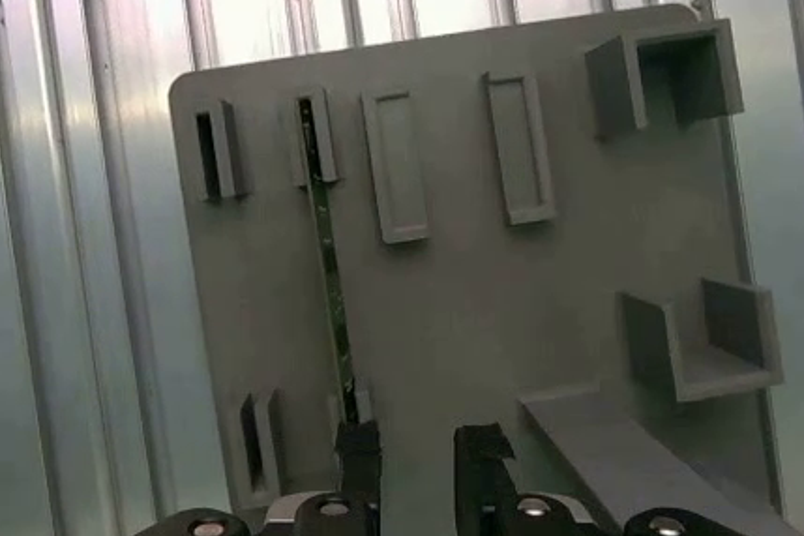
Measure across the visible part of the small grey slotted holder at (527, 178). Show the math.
Physical size ≈ 20.6 cm
Edges: (209, 350), (741, 272)
Apparent size = √((741 - 209)² + (350 - 272)²) = 538 px
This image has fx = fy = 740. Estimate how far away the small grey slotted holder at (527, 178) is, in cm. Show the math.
Distance = focal length · physical size / apparent size = 740 · 20.6 / 538 = 28.3 cm
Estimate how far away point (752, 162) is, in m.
0.292
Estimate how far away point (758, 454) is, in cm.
28.7
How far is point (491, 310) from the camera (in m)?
0.280
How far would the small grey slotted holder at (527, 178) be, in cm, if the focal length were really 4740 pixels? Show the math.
Distance = focal length · physical size / apparent size = 4740 · 20.6 / 538 = 181.5 cm
